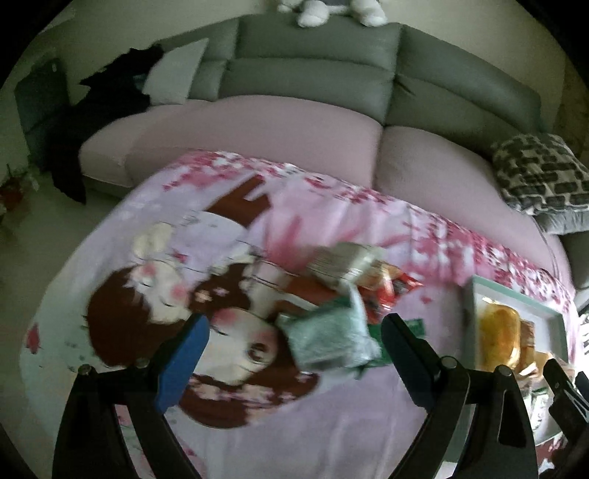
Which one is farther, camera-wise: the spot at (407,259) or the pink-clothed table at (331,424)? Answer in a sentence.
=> The spot at (407,259) is deeper.
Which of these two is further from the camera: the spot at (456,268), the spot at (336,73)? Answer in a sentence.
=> The farther one is the spot at (336,73).
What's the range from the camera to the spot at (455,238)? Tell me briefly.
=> Depth: 0.30 m.
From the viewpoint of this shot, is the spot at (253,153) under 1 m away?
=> yes
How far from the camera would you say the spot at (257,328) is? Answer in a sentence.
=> The depth is 0.21 m.
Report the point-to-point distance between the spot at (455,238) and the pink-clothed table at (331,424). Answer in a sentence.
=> The distance is about 0.33 m.
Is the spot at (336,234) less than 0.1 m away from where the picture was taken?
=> no
